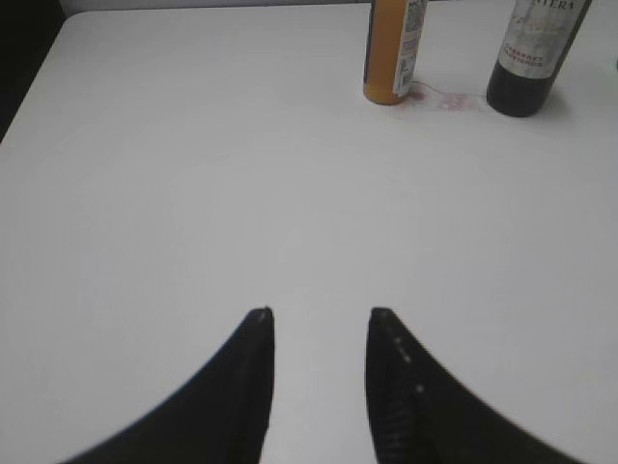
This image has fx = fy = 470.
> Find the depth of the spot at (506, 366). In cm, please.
About 32.1 cm from the camera.
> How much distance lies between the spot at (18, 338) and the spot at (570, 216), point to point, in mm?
About 437 mm apart.
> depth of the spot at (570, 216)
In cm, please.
40.6 cm from the camera.
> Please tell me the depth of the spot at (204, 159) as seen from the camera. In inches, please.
Its depth is about 17.7 in.
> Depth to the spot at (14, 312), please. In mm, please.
Approximately 344 mm.
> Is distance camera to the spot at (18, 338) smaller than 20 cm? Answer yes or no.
no
